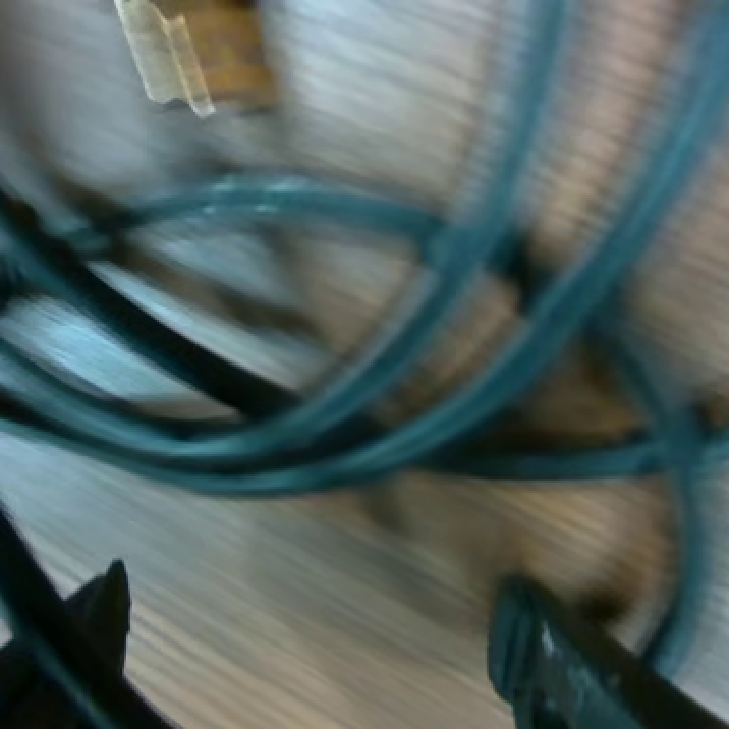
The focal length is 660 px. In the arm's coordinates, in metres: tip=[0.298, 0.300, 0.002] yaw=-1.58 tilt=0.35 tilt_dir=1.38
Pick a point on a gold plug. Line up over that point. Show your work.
Gold plug: pixel (192, 37)
Where the gripper would land: (349, 549)
Error right in the picture ≈ -0.023 m
Error up in the picture ≈ 0.076 m
Picture right, in the arm's axes = (cos(yaw), sin(yaw)) = (cos(-1.58), sin(-1.58)) = (-0.009, -1.000)
Picture up, in the arm's axes = (-sin(yaw), cos(yaw)) = (1.000, -0.009)
Move = error right × picture right + error up × picture up = -0.023 × (-0.009, -1.000) + 0.076 × (1.000, -0.009) = (0.076, 0.022) m
Target = tip + move = (0.298, 0.300) + (0.076, 0.022) = (0.374, 0.322) m
Distance to move = √(0.076² + 0.022²) = 0.079 m
Lined up before the move (within 0.02 m)? 0.079 ≥ 0.02, so no
